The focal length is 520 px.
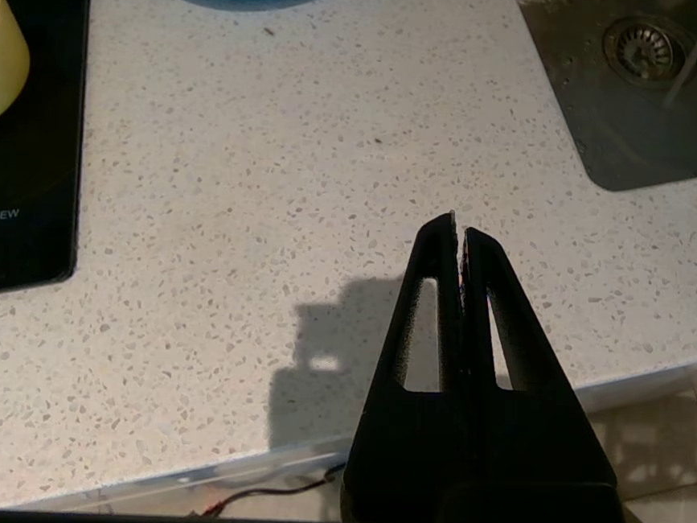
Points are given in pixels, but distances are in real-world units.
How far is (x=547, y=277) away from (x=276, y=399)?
6.06 inches

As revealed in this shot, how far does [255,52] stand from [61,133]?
12.7 cm

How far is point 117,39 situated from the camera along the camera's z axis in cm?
35.9

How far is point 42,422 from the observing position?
0.876 feet

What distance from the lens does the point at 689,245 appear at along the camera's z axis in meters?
0.27

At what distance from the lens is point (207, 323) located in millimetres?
279

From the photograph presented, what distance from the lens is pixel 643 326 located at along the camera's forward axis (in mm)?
256

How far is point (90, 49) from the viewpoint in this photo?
35.7cm

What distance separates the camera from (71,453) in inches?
10.23

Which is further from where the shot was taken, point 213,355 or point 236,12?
point 236,12

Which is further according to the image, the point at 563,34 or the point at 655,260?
the point at 563,34

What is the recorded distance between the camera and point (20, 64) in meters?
0.33

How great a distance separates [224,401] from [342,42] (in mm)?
235

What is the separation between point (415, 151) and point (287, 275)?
106 mm

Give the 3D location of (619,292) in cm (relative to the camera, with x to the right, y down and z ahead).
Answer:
(14.5, 1.7, 26.5)

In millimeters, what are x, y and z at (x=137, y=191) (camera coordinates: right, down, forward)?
(-119, -40, 312)

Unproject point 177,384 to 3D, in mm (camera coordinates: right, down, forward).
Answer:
(-83, 61, 268)

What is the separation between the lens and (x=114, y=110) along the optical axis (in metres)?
0.34

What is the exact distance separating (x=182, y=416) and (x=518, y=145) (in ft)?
0.78

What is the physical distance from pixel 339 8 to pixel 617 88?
19.5 cm
